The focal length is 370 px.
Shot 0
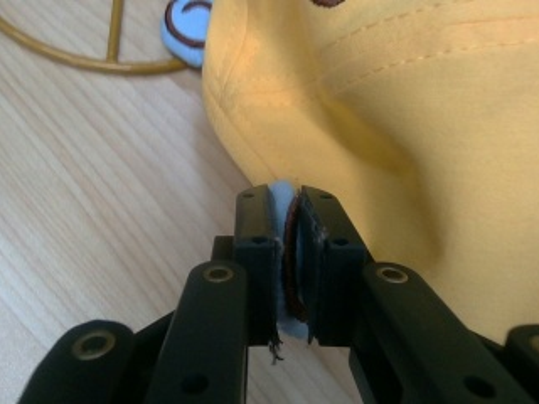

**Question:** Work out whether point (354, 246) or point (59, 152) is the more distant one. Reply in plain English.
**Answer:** Comparing point (59, 152) and point (354, 246), the more distant object is point (59, 152).

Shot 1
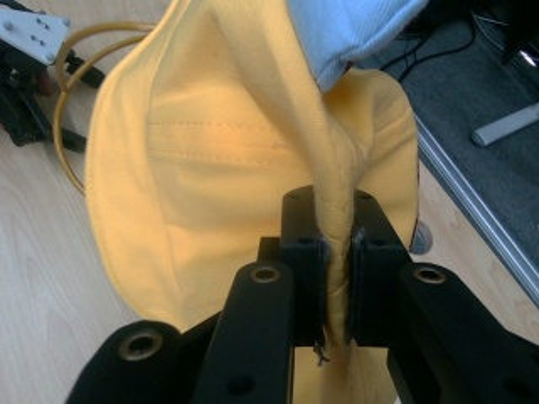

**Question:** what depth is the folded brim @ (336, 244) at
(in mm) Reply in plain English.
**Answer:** From where the picture was taken, the folded brim @ (336, 244) is about 86 millimetres away.

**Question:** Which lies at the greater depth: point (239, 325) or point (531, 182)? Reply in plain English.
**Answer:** Of point (239, 325) and point (531, 182), the more distant from the viewpoint is point (531, 182).

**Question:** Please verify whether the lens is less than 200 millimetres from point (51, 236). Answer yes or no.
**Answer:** No

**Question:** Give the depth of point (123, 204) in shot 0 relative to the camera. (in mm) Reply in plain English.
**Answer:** By my estimate, point (123, 204) in shot 0 is 147 millimetres from the camera.

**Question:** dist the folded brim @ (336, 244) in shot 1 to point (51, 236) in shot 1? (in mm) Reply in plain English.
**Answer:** The estimated distance from point (51, 236) in shot 1 to the folded brim @ (336, 244) in shot 1 is 386 millimetres.

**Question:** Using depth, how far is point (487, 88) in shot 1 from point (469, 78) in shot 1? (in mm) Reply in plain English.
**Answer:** The actual distance between point (487, 88) in shot 1 and point (469, 78) in shot 1 is close to 87 millimetres.

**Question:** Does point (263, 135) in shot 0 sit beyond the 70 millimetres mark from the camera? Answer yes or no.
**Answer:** Yes

